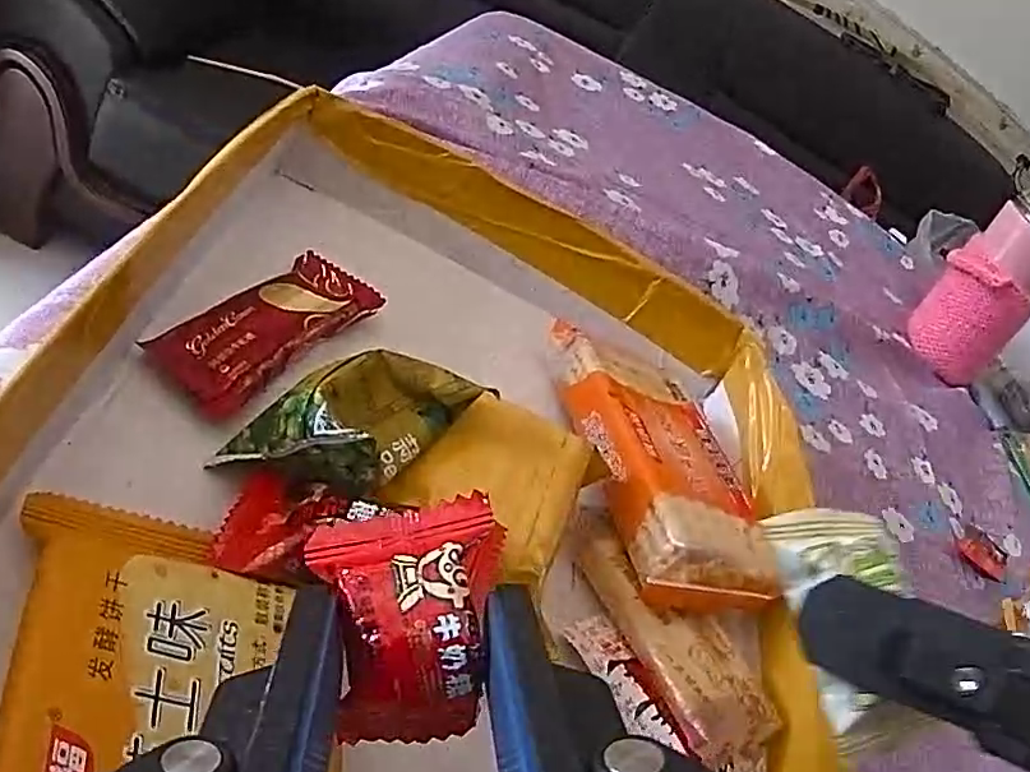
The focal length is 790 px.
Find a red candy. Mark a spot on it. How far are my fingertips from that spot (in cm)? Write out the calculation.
Where the fingertips would meet: pixel (408, 611), depth ≈ 13.1 cm
Red candy: pixel (410, 579), depth ≈ 12.0 cm
Ahead = object depth - fingertip depth = 12.0 - 13.1 = -1.1 cm
Right of the fingertips ≈ 0.0 cm
Down from the fingertips ≈ -0.8 cm
Straight-line distance = √(ahead² + right² + down²) = √((-1.1)² + 0.0² + (-0.8)²) = 1.4 cm
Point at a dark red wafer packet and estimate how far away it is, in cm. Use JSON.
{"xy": [240, 343], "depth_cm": 22.7}
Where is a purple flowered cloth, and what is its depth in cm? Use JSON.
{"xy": [934, 463], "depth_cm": 40.6}
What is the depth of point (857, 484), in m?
0.35
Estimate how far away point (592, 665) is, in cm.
20.6
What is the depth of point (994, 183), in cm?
133.2
